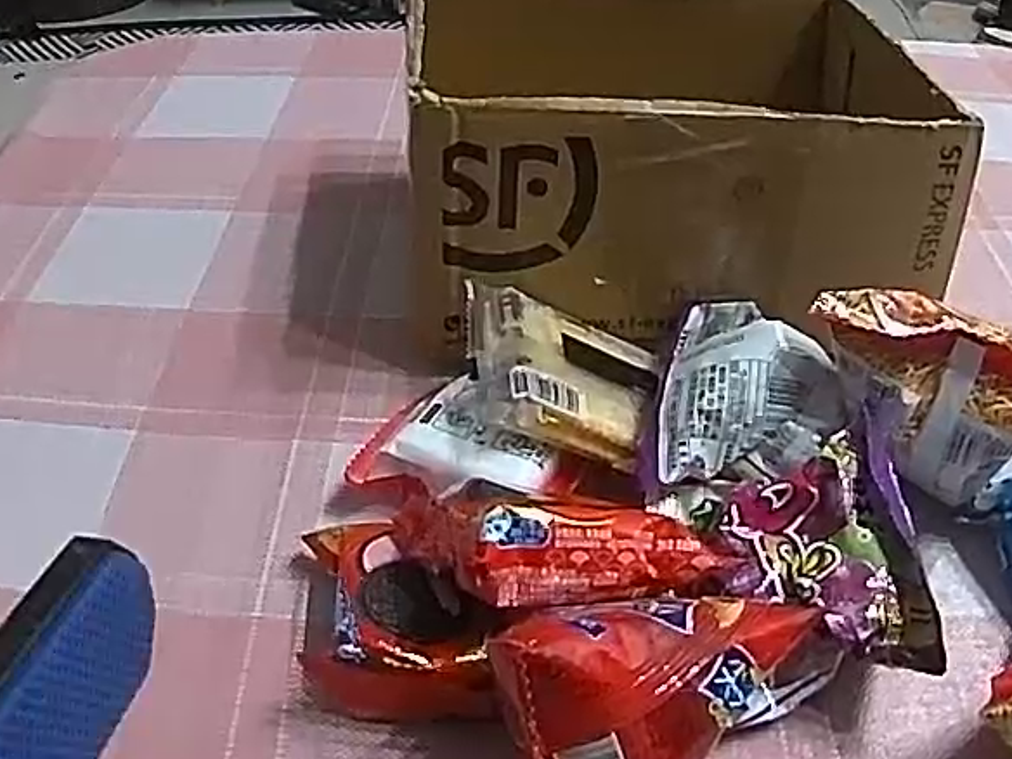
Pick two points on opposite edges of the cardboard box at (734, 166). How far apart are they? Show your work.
Real span ≈ 25.2 cm
Edge pixels: (411, 166), (976, 166)
Span in the image = 976 - 411 = 565 px
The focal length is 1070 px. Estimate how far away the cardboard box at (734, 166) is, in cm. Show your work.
Depth = focal length · real span / span in the image = 1070 · 25.2 / 565 = 47.7 cm
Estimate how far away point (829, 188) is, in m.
0.47
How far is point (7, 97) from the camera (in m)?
1.99
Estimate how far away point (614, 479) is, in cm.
40.6
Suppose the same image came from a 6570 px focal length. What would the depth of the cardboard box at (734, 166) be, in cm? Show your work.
Depth = focal length · real span / span in the image = 6570 · 25.2 / 565 = 293.0 cm
